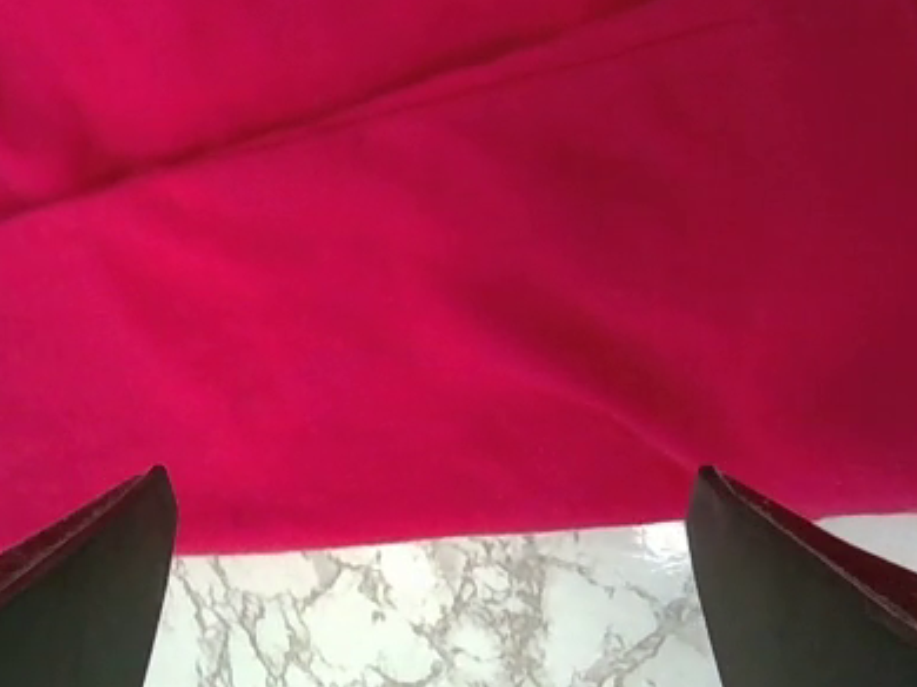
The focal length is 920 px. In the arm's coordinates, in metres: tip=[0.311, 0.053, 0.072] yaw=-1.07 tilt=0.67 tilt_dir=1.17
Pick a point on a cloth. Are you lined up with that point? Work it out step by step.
Cloth: pixel (405, 177)
Going straight down, the gripper lands at: (550, 379)
Offset right in the image ≈ -0.033 m
Offset up in the image ≈ 0.041 m
Image right, in the arm's axes = (cos(yaw), sin(yaw)) = (cos(-1.07), sin(-1.07)) = (0.480, -0.877)
Image up, in the arm's axes = (-sin(yaw), cos(yaw)) = (0.877, 0.480)
Move = offset right * image right + offset up * image up = -0.033 * (0.480, -0.877) + 0.041 * (0.877, 0.480) = (0.020, 0.049) m
New position = tip + move = (0.311, 0.053) + (0.020, 0.049) = (0.331, 0.102) m
Distance to move = sqrt(0.020^2 + 0.049^2) = 0.053 m
Lined up (within 0.02 m)? 0.053 >= 0.02, so no
